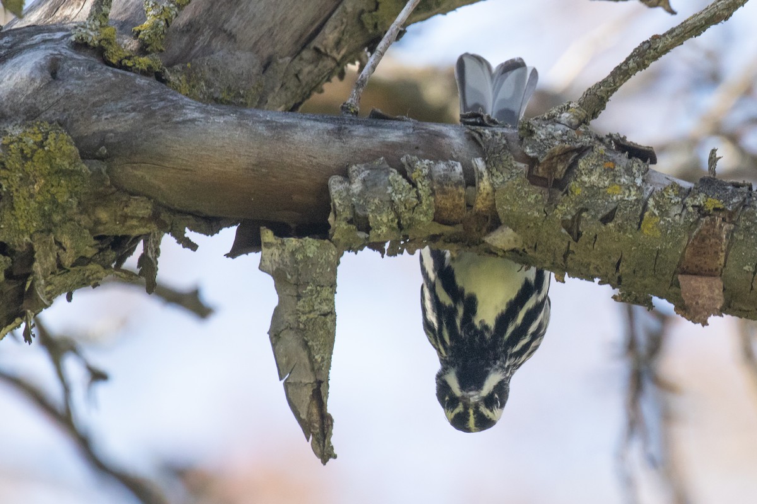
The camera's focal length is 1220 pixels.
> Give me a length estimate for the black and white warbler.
About 13.1 cm.
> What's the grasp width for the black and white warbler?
About 4.4 cm.
